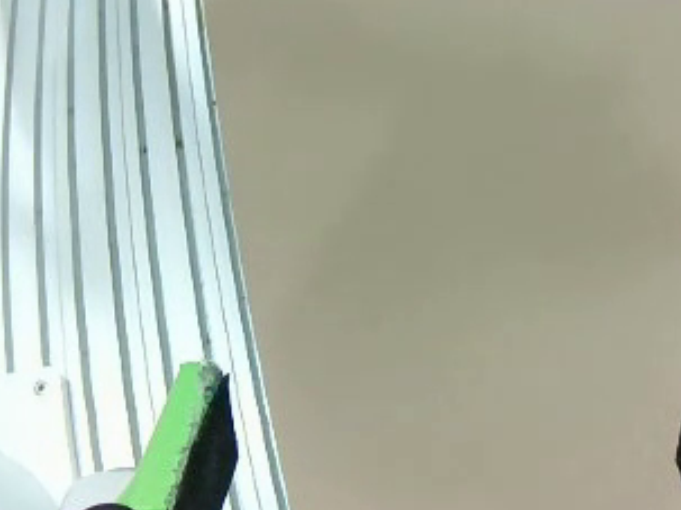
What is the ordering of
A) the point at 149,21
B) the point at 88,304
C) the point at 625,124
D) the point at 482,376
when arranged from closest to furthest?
the point at 482,376 → the point at 625,124 → the point at 88,304 → the point at 149,21

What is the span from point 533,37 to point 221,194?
10.36 inches

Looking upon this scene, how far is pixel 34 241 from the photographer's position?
609 mm

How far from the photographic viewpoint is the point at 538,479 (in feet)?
1.224

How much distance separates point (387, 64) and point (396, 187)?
3.35 inches

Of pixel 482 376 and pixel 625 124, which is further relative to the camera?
pixel 625 124

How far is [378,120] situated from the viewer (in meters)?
0.462

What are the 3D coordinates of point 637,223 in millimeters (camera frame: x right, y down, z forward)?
(162, -16, 425)

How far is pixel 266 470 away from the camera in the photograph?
0.526 metres

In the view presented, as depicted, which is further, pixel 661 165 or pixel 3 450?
pixel 3 450

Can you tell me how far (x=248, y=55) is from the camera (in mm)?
487

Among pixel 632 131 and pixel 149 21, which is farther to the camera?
pixel 149 21

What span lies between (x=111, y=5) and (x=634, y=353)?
0.551m

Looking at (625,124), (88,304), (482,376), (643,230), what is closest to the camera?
(482,376)

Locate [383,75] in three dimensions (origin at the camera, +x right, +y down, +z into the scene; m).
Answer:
(0.025, -0.106, 0.475)

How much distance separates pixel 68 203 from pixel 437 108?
1.042 ft

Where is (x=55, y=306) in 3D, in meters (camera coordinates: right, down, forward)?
(-0.214, 0.041, 0.587)

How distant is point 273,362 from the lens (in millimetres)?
407

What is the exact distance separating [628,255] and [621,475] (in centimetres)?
11.9

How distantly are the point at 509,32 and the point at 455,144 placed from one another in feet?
0.299

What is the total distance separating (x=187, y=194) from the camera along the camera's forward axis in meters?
0.616

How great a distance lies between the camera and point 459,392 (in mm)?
394

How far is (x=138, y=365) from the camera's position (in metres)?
0.563
